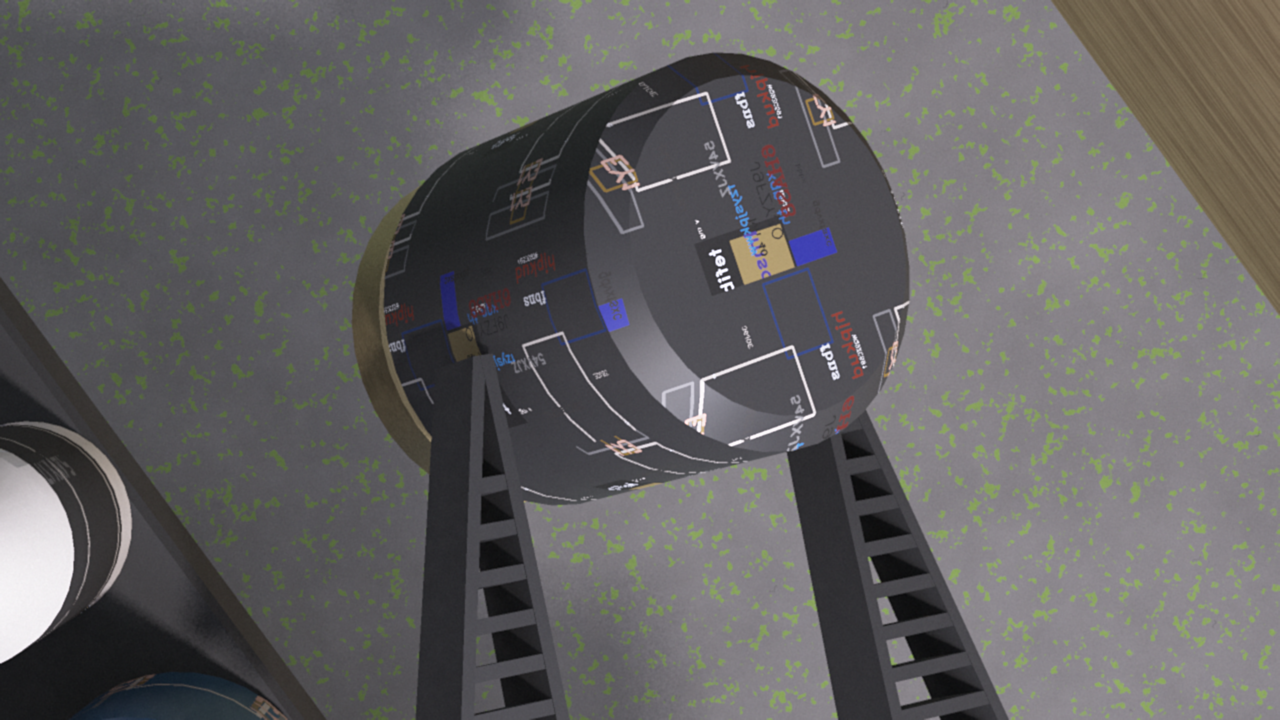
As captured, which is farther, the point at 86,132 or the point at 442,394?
the point at 86,132

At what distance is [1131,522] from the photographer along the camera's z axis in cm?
144.2

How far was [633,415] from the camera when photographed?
0.634 metres

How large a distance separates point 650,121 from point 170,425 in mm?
840

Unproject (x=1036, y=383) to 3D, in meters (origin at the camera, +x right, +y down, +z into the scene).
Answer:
(0.170, 0.010, 1.440)

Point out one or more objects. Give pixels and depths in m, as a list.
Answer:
- jar [646, 280]: 0.621 m

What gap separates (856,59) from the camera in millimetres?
1436

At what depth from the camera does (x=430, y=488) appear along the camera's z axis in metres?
0.652

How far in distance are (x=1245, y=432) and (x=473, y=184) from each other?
2.728 feet

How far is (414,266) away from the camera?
67.2 cm

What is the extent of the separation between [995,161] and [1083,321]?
78 millimetres

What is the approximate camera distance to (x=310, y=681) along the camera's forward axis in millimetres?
1444

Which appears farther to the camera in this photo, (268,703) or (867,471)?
(268,703)

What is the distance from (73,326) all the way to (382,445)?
141 mm

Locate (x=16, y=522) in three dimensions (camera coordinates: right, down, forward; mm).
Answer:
(-123, 32, 665)

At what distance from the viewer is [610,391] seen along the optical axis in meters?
0.632

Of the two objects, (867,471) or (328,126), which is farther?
(328,126)

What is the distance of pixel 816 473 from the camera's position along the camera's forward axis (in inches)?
27.52
